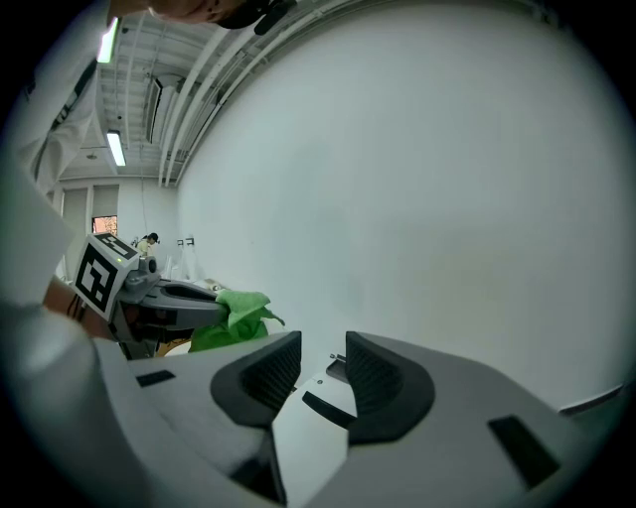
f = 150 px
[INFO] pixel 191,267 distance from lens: 1958 mm
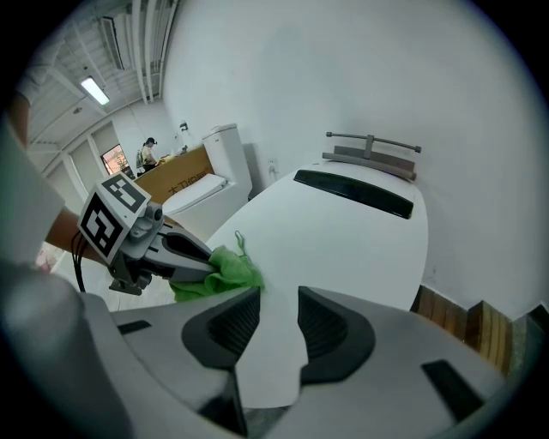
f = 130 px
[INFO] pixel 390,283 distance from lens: 134 mm
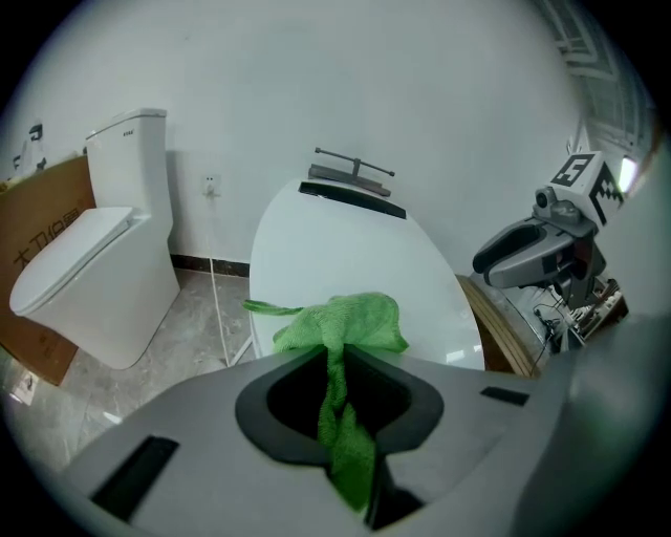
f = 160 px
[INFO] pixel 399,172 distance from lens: 558 mm
